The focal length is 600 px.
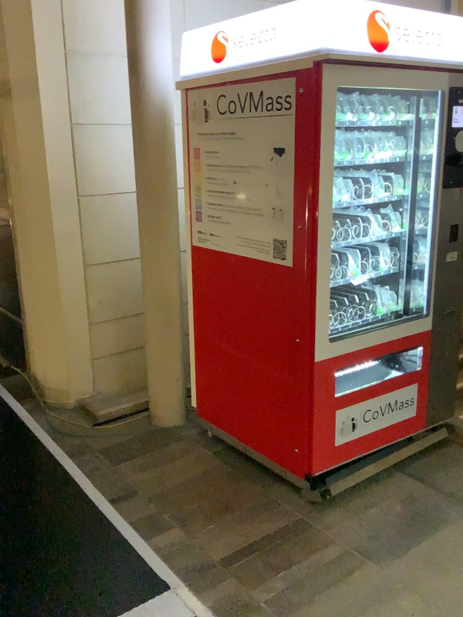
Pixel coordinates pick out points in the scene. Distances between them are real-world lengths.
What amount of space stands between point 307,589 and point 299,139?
1.65m

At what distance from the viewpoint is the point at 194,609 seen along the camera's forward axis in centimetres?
203

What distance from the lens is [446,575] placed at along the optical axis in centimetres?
222

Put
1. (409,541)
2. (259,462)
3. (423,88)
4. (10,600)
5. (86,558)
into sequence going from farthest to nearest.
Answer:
(259,462)
(423,88)
(409,541)
(86,558)
(10,600)

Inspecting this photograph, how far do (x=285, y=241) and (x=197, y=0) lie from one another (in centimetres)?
196

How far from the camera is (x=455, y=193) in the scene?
2756 millimetres

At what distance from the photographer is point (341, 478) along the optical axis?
2792mm

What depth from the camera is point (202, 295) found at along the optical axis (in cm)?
305

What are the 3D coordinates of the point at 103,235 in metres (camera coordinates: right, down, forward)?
(-0.76, -0.43, 3.55)

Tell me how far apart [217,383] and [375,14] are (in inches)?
71.9

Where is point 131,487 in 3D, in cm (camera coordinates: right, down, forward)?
(-46, 83, 280)

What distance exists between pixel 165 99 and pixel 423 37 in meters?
1.19

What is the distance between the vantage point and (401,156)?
3.74 m

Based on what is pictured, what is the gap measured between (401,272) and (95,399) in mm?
2073

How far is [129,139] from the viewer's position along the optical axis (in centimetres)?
343

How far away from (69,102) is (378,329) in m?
2.05

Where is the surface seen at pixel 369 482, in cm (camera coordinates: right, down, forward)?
(64, 80, 281)

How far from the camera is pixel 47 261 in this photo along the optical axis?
342 cm

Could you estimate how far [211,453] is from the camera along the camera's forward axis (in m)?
3.13

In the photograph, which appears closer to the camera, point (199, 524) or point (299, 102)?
point (299, 102)

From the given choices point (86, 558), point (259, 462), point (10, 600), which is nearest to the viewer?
point (10, 600)

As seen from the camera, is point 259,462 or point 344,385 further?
point 259,462

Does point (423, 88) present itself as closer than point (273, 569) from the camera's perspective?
No
